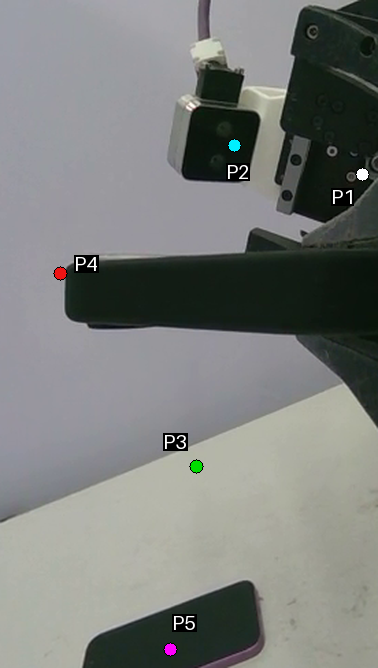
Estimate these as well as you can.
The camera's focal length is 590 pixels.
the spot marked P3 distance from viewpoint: 745mm
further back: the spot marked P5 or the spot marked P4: The spot marked P4
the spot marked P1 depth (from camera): 288mm
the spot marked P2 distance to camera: 309mm
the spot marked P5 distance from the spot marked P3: 276mm
